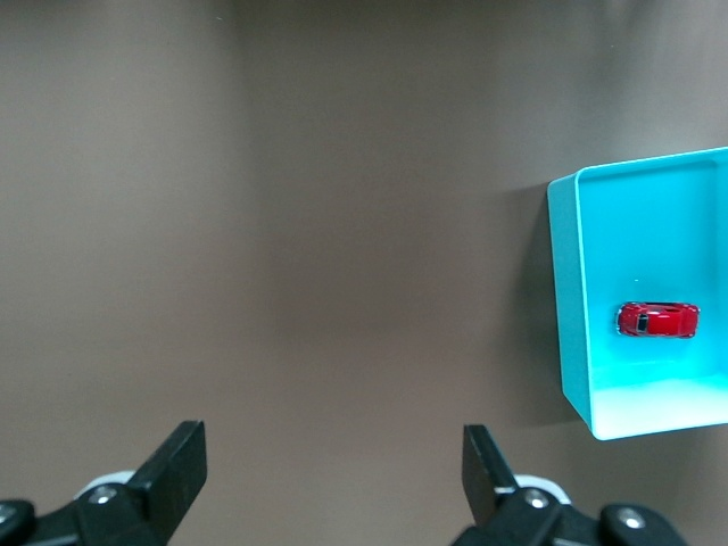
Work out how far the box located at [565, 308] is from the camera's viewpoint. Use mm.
It's about 553 millimeters away.
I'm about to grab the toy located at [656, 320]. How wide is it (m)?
0.041 meters, roughly.
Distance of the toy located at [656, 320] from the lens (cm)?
55.7 centimeters from the camera.
